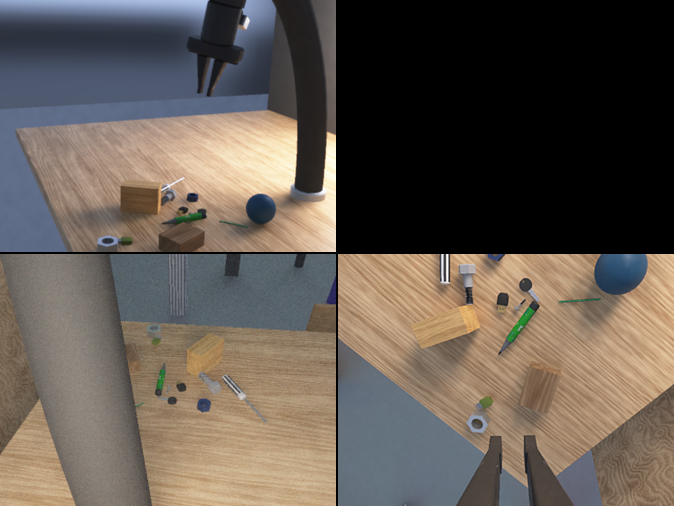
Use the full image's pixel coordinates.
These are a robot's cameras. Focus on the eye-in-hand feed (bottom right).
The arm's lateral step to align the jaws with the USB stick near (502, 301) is 1.3 cm to the left.
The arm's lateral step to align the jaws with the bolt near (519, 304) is 1.6 cm to the right.
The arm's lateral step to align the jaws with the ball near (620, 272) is 13.9 cm to the right.
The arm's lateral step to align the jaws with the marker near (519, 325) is 1.7 cm to the right.
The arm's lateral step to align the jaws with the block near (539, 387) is 5.1 cm to the right.
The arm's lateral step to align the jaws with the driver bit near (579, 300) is 11.0 cm to the right.
